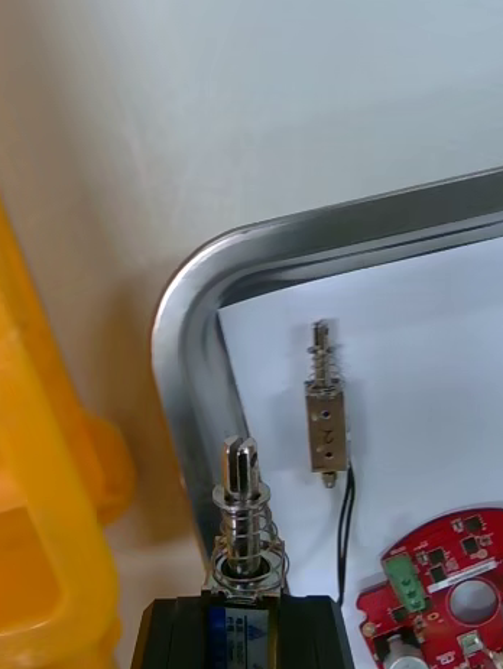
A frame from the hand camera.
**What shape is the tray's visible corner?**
The tray's corner is rounded.

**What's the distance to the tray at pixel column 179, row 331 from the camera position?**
I'd estimate 175 mm.

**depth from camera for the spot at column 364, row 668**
Close to 235 mm.

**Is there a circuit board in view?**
Yes, part of a circuit board is visible at the lower right.

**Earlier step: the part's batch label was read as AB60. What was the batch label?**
The batch label was AB60.

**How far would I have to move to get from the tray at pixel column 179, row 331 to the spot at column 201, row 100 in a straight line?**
They're about 77 mm apart.

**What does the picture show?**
A metal tray lined with white paper holds a small solenoid-like part with black wires and a red circuit board, with a yellow plastic container to the left and a spring-loaded plunger device in the foreground.

